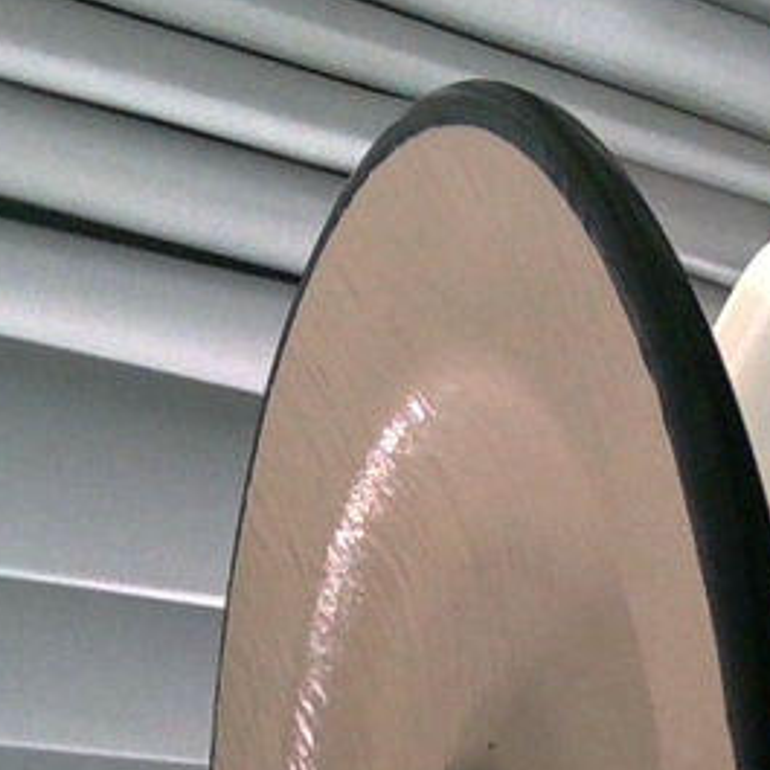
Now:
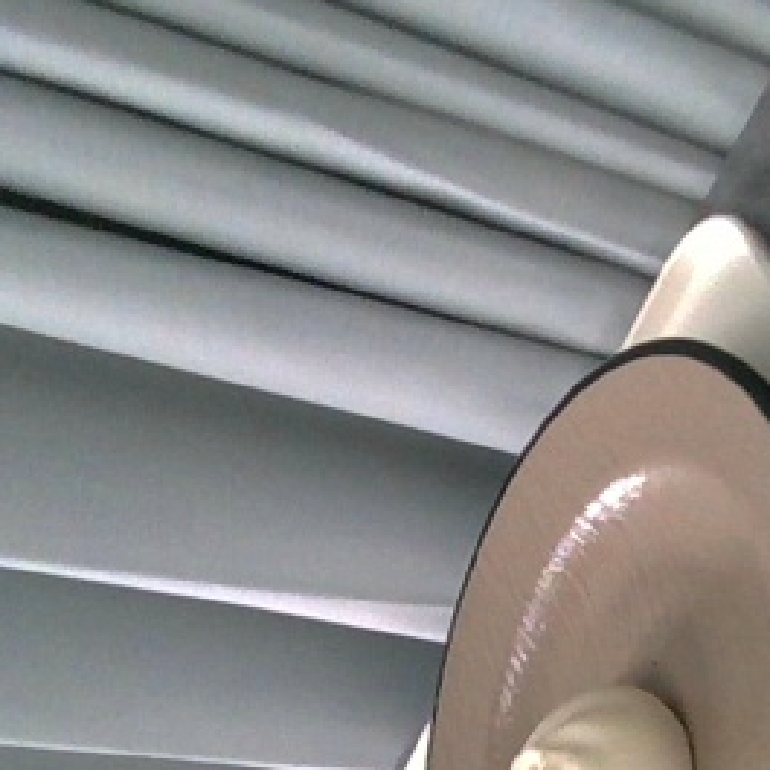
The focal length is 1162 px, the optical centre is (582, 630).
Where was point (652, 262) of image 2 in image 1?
[727, 274]
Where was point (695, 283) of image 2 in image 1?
[769, 302]
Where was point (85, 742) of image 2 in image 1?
[144, 751]
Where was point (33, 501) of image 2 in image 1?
[83, 518]
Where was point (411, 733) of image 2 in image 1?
hidden
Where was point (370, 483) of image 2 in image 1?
hidden
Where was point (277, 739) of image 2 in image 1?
hidden
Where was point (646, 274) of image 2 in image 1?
[722, 285]
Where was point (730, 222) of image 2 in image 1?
out of view
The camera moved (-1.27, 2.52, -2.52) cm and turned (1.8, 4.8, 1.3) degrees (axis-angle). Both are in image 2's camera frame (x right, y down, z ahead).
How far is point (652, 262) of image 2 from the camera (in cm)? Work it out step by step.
Match in image 1: (727, 274)
Lens distortion: small
With the camera's turn undone = (727, 274) rotated by (-1.8, -4.8, -1.3) degrees = (621, 314)
Disparity in y = 314 - 262 = 52 px
Pixels from centre = 314 - 630 = -316 px
Depth = (focal length * move down - pixels from centre * move ahead) / disparity = (1162 * 2.52 - (-316) * (-2.52)) / 52 = (2928.24 - 796.32) / 52 = 2131.92 / 52 = 41.0 cm
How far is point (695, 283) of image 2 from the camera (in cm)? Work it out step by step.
Match in image 1: (769, 302)
Lens distortion: small
With the camera's turn undone = (769, 302) rotated by (-1.8, -4.8, -1.3) degrees = (662, 341)
Disparity in y = 341 - 283 = 58 px
Pixels from centre = 341 - 630 = -289 px
Depth = (focal length * move down - pixels from centre * move ahead) / disparity = (1162 * 2.52 - (-289) * (-2.52)) / 58 = (2928.24 - 728.28) / 58 = 2199.96 / 58 = 37.9 cm
